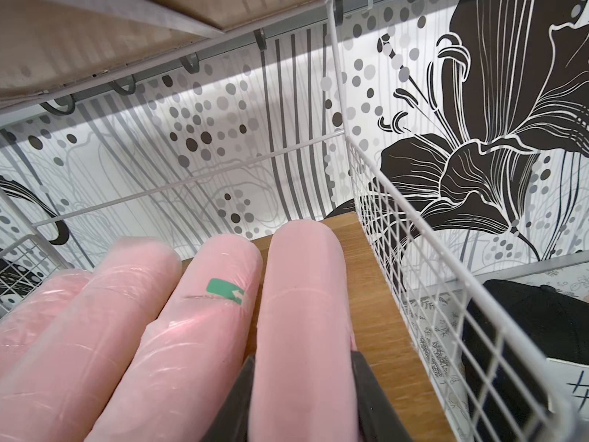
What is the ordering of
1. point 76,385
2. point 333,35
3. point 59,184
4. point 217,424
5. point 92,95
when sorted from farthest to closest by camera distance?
point 59,184, point 92,95, point 333,35, point 76,385, point 217,424

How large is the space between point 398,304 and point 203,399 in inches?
4.25

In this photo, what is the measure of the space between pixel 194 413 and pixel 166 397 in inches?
0.51

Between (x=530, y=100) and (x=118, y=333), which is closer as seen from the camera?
(x=118, y=333)

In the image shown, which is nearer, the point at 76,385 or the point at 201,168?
the point at 76,385

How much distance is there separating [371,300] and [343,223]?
0.264 ft

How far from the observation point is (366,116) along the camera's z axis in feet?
0.999

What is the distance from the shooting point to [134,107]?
293mm

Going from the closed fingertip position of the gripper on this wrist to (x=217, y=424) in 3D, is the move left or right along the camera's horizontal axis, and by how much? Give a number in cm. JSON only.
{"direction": "left", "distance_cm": 2.2}

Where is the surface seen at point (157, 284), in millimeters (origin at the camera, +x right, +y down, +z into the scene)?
(-96, 42, 177)

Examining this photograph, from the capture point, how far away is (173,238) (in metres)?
0.391

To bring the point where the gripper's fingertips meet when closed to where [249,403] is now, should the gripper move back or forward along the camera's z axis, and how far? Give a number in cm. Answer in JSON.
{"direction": "back", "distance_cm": 2.3}

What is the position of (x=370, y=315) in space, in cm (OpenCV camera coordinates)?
(4.3, 5.0, 14.0)

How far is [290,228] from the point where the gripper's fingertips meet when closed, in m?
0.061

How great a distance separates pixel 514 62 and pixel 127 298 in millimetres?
438

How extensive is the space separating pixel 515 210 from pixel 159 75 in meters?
0.520

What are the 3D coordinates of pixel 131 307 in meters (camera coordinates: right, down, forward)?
(-0.102, 0.051, 0.158)

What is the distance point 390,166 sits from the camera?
1.112ft

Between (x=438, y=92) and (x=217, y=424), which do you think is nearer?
(x=217, y=424)

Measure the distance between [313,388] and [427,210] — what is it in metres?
0.368

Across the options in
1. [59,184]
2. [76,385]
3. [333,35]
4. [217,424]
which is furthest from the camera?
[59,184]

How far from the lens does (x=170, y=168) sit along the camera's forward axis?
0.335 meters

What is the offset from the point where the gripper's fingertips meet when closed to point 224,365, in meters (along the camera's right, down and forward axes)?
(-0.037, 0.014, 0.026)

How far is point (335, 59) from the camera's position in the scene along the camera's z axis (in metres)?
0.274

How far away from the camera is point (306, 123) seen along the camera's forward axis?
308 mm

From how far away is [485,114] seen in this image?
309mm

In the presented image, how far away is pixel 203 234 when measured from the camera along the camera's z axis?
1.278 ft
